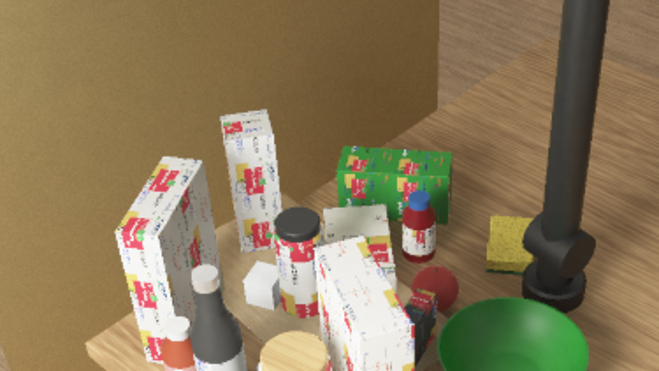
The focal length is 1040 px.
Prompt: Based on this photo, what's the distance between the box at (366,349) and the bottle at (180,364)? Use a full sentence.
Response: The 3D distance between the box at (366,349) and the bottle at (180,364) comes to 28 centimeters.

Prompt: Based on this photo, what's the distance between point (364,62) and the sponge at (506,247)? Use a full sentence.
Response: The 3D distance between point (364,62) and the sponge at (506,247) comes to 70 centimeters.

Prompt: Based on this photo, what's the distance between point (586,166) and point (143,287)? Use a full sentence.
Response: The 3D distance between point (586,166) and point (143,287) comes to 57 centimeters.

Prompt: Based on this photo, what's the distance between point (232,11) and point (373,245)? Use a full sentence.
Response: The 3D distance between point (232,11) and point (373,245) comes to 51 centimeters.

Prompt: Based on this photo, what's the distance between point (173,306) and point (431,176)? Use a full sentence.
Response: The 3D distance between point (173,306) and point (431,176) comes to 44 centimeters.

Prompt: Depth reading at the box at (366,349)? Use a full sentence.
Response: Seen from the camera, the box at (366,349) lies at a depth of 110 centimeters.

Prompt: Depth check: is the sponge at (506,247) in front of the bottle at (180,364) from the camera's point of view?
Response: No

